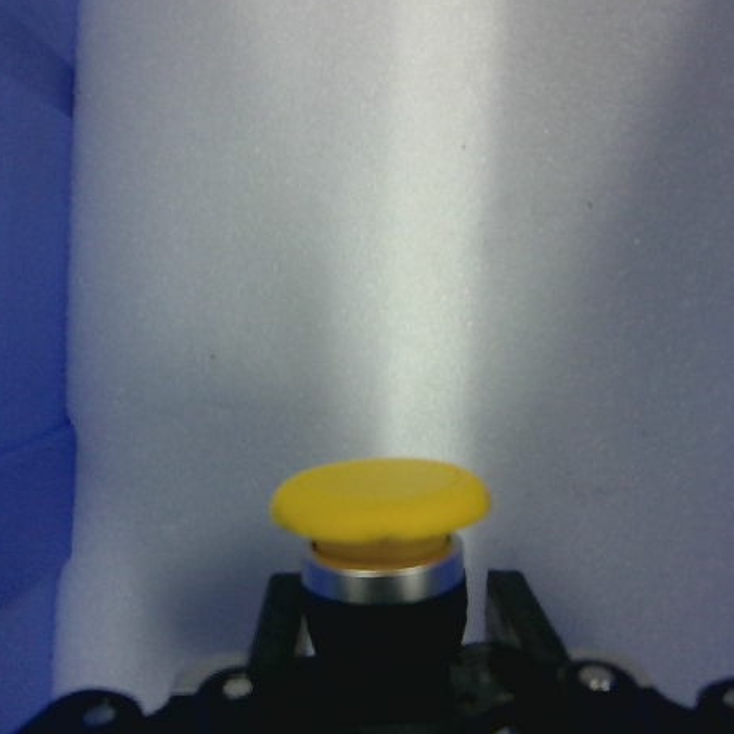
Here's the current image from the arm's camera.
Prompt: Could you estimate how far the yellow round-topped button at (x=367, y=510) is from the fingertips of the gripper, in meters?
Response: 0.032 m

